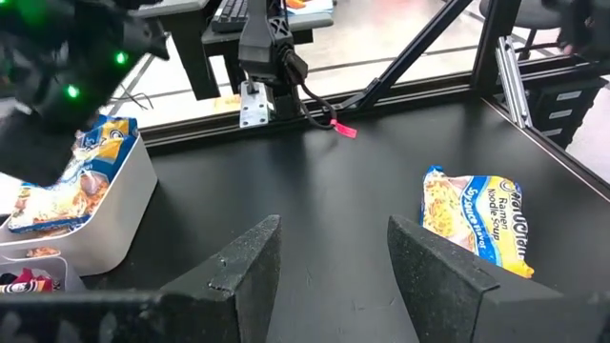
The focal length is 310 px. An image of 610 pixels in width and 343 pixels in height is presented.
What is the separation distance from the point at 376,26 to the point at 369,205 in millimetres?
3499

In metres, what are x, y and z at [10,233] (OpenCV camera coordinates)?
(-0.347, 0.070, 0.358)

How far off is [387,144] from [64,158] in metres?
0.41

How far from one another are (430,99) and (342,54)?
8.401ft

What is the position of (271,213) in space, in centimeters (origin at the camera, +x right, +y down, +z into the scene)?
(-4.8, 5.1, 40.3)

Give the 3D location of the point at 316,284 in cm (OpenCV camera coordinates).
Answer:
(0.9, 11.5, 32.2)

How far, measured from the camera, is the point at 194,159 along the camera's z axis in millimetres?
508

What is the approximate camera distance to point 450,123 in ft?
1.66

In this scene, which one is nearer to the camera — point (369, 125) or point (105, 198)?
point (105, 198)

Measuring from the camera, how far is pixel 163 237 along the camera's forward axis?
0.39m

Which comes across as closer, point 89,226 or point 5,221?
point 89,226

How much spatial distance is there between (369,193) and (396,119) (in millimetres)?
184

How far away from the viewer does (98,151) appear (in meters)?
0.40

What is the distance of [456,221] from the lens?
1.041 feet

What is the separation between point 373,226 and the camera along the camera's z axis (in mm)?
370

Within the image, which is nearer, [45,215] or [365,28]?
[45,215]

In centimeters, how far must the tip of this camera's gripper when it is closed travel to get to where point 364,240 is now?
25.9

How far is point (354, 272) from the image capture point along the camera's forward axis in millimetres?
328

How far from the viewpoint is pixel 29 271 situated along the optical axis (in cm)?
28.5

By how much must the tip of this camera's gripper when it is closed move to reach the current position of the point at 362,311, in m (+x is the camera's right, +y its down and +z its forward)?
(0.043, 0.113, 0.187)

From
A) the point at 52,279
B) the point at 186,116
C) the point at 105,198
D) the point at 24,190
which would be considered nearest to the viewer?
the point at 52,279

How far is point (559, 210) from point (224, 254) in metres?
0.42

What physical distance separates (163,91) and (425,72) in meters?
2.58

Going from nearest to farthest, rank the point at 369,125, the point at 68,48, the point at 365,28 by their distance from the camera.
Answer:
the point at 68,48 → the point at 369,125 → the point at 365,28

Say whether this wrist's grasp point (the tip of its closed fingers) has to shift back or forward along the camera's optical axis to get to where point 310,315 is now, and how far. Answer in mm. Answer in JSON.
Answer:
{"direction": "forward", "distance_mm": 189}

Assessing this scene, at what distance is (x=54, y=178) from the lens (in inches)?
10.95

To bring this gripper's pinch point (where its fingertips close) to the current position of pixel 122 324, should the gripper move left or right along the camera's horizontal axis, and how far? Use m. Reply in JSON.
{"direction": "left", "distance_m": 0.032}
